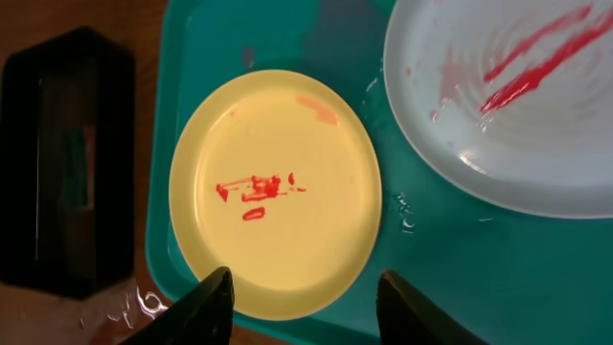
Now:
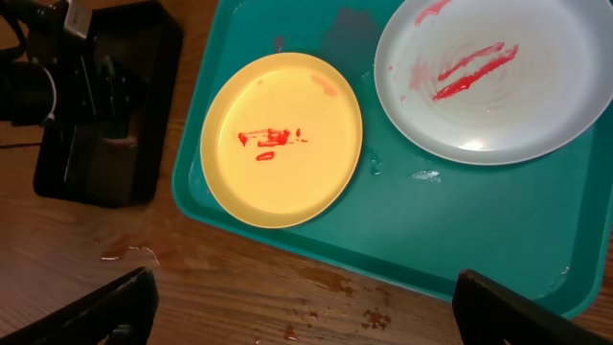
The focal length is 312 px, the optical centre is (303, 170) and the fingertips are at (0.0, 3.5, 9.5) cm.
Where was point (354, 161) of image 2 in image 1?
[376, 215]
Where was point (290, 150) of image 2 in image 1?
[284, 204]
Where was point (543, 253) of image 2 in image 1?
out of view
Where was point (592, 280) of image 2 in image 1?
out of view
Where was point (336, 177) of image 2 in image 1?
[353, 239]
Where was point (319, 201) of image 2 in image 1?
[335, 274]
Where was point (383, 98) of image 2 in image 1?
[402, 118]
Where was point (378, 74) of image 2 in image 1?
[391, 82]
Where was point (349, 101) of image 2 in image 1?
[353, 128]
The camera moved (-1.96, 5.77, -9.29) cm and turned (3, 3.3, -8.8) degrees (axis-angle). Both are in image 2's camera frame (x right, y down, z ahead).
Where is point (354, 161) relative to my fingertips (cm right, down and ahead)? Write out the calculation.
Match in image 1: (376, 215)
Lens distortion: small
With the camera's turn undone = (376, 215) rotated by (-3, -3.3, 8.8) degrees = (349, 240)
Shift in y = 240 - 161 = 79 px
Pixels from centre = 240 - 170 = 70 px
Depth = (focal length * move down - pixels from centre * move ahead) / shift = (312 * 5.77 - 70 * (-9.29)) / 79 = (1800.24 - (-650.3)) / 79 = 2450.54 / 79 = 31.0 cm
Right of the camera = (x - centre x) * depth / focal length = (354 - 303) * 31.0 / 312 = 5.1 cm
Down from the camera = (y - centre y) * depth / focal length = (161 - 170) * 31.0 / 312 = -0.9 cm
From the fingertips = (right, down, depth) - fingertips = (5.1, -0.9, 31.0) - (0.0, 3.5, 9.5) = (5.1, -4.4, 21.5) cm
Between the fingers? no
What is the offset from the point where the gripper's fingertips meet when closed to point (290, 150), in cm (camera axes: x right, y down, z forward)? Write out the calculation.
Match in image 1: (284, 204)
Lens distortion: small
With the camera's turn undone = (284, 204) rotated by (-3, -3.3, 8.8) degrees = (259, 216)
Shift in y = 216 - 150 = 66 px
Pixels from centre = 216 - 170 = 46 px
Depth = (focal length * move down - pixels from centre * move ahead) / shift = (312 * 5.77 - 46 * (-9.29)) / 66 = (1800.24 - (-427.34)) / 66 = 2227.58 / 66 = 33.8 cm
Right of the camera = (x - centre x) * depth / focal length = (290 - 303) * 33.8 / 312 = -1.4 cm
Down from the camera = (y - centre y) * depth / focal length = (150 - 170) * 33.8 / 312 = -2.2 cm
From the fingertips = (right, down, depth) - fingertips = (-1.4, -2.2, 33.8) - (0.0, 3.5, 9.5) = (-1.4, -5.7, 24.3) cm
Between the fingers? no
